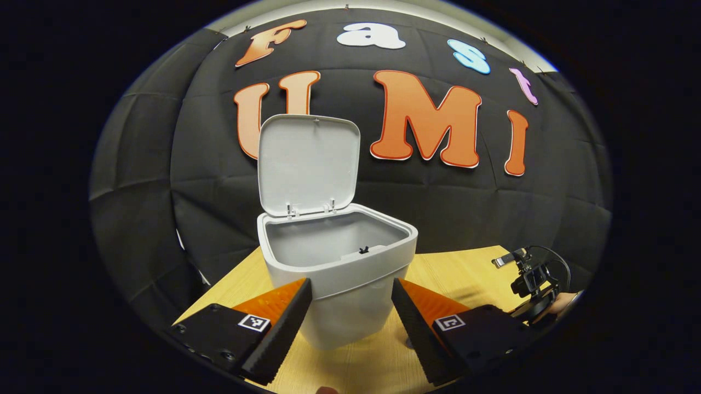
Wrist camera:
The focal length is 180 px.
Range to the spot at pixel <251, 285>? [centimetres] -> About 40.0 cm from the camera.
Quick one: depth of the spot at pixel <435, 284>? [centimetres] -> It's 43.2 cm away.
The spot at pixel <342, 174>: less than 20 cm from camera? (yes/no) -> no
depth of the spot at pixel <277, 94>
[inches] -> The camera is 16.8 in from the spot at pixel <277, 94>.
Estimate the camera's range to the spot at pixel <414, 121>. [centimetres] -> It's about 42.5 cm away.
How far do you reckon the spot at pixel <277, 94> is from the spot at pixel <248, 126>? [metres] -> That's roughly 0.153 m.
